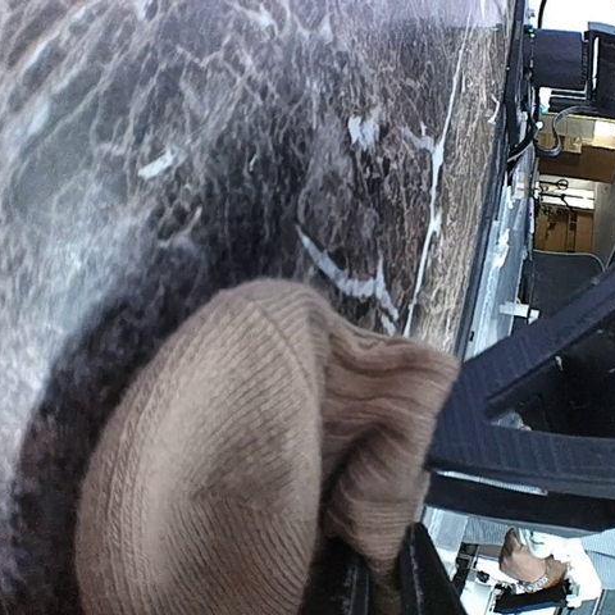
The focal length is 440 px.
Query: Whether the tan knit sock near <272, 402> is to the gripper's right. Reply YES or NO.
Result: NO
